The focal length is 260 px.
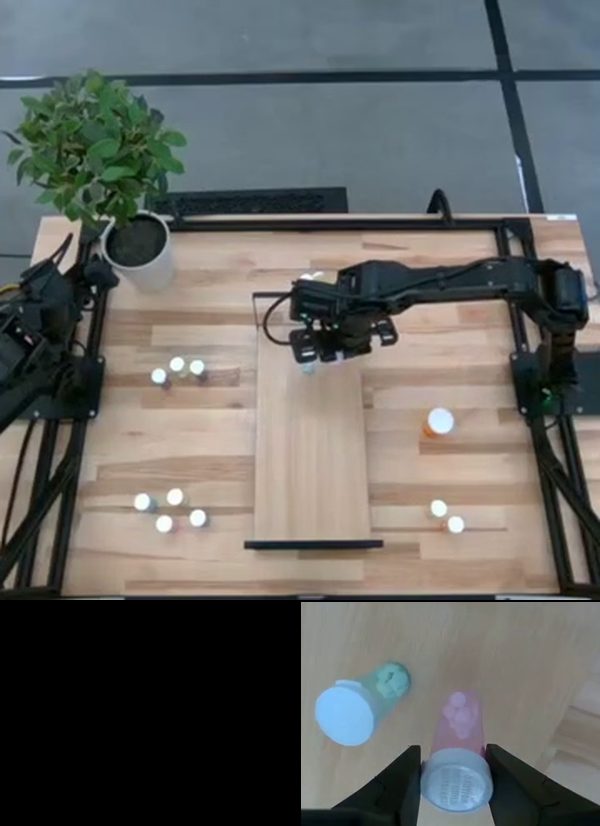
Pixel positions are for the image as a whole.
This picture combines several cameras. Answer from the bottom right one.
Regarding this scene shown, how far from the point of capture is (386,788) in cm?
6.8

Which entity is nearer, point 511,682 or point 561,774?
point 511,682

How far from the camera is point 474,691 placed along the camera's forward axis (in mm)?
159

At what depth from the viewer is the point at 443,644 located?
150 millimetres

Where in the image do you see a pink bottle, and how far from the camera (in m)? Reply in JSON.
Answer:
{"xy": [459, 738], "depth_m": 0.101}

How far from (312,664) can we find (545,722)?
0.489ft

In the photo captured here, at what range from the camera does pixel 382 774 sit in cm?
7.6

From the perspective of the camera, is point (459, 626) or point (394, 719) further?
point (394, 719)

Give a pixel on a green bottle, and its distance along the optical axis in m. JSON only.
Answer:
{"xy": [359, 705], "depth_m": 0.101}

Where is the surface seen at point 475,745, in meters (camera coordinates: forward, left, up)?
(0.099, -0.009, -0.012)

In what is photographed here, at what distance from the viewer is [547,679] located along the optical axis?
0.498ft

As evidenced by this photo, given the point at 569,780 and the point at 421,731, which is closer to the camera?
the point at 421,731

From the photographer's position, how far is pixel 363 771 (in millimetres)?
190

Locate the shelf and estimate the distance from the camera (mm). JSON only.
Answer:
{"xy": [504, 638], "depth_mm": 146}

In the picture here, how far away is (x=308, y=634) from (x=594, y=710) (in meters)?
0.20

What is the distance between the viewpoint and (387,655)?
15.6 cm

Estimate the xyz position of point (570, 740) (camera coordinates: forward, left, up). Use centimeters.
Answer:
(20.8, -8.9, -2.0)

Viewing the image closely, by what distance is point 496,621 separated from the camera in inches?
5.62

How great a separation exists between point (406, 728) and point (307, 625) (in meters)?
0.09

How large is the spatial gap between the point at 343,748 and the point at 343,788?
3.6 centimetres
